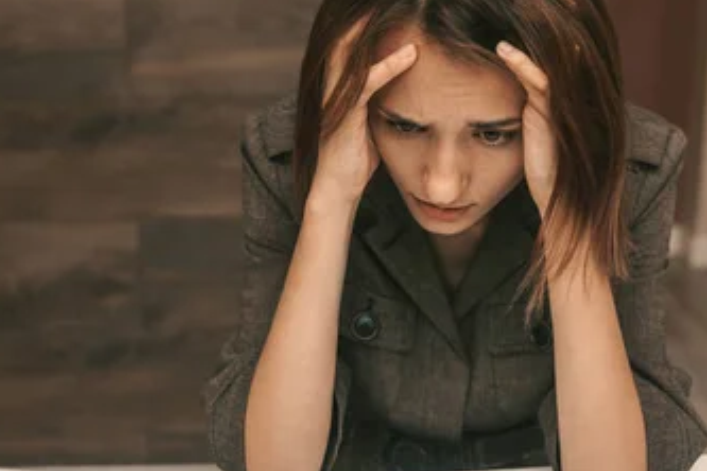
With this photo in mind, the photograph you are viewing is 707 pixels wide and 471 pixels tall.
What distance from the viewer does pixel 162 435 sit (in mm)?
2748

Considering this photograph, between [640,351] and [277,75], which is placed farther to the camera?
[277,75]

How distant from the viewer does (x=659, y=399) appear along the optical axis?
127cm

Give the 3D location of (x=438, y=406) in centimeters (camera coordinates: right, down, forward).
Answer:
(9, 19, 140)

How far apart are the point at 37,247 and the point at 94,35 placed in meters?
0.45

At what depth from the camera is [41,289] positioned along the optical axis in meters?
2.67

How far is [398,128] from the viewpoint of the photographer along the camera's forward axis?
1228mm

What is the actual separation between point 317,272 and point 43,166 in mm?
1469

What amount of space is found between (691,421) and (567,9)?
0.42 meters

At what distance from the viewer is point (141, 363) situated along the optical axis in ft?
8.88

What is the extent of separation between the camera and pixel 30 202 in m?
2.62

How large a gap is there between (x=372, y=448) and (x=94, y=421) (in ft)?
4.63

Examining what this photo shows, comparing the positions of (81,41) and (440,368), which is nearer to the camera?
(440,368)

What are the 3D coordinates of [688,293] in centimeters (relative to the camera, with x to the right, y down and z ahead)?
(109, 19, 414)

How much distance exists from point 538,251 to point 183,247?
1.50m

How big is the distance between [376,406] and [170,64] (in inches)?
51.2

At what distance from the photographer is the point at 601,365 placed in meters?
1.19

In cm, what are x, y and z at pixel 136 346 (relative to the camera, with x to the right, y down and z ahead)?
(-45, 23, 270)

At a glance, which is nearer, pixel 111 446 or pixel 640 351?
pixel 640 351

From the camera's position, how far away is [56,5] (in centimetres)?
251

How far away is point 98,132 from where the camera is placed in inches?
102
